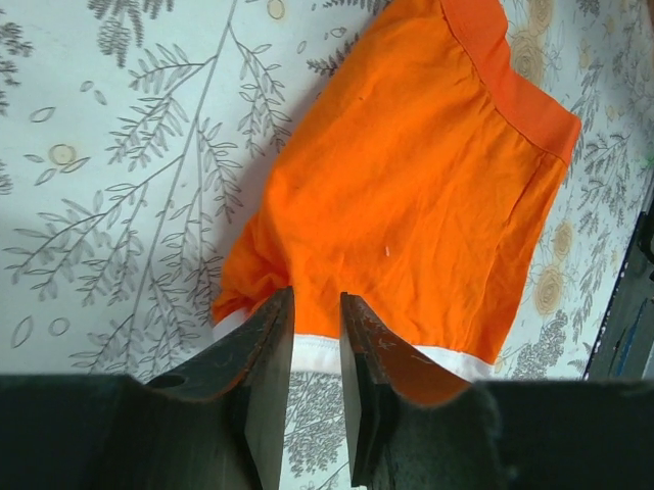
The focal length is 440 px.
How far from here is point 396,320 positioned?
240 mm

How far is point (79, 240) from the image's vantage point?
0.159m

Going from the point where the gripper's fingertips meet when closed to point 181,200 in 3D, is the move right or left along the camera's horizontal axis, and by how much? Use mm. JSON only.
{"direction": "left", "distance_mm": 56}

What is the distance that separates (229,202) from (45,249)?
7.1 cm

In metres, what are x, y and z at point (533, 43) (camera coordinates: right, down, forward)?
(0.140, -0.137, 0.299)

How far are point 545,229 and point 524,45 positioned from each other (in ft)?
0.436

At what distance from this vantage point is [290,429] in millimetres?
224

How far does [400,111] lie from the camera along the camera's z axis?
21.1 centimetres

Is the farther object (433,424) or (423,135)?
(423,135)

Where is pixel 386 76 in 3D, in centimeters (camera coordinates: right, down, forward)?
(2.8, -7.8, 20.5)

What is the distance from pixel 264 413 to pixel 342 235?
13.5cm

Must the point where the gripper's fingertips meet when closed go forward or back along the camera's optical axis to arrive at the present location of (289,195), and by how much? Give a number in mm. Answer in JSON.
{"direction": "forward", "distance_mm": 33}

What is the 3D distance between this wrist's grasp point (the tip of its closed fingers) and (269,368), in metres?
0.065

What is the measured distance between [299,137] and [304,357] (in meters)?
0.096

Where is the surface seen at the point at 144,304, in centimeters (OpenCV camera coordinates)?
(-7.3, 2.4, 17.5)

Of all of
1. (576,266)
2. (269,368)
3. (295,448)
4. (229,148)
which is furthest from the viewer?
(576,266)

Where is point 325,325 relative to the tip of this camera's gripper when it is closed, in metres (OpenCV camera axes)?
(0.003, 0.016, 0.050)

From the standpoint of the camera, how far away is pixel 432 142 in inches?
9.15

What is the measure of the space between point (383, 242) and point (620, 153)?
296 mm

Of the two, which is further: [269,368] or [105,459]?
[269,368]

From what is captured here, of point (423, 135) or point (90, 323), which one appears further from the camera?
point (423, 135)

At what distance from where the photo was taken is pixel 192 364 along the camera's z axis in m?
0.083

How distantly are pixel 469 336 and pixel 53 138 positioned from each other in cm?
24.5

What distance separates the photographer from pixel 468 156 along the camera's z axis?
25.7 centimetres

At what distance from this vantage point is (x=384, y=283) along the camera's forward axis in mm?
230

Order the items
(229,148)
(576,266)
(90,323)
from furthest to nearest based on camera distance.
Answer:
(576,266) → (229,148) → (90,323)

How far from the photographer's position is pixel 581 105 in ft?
1.127
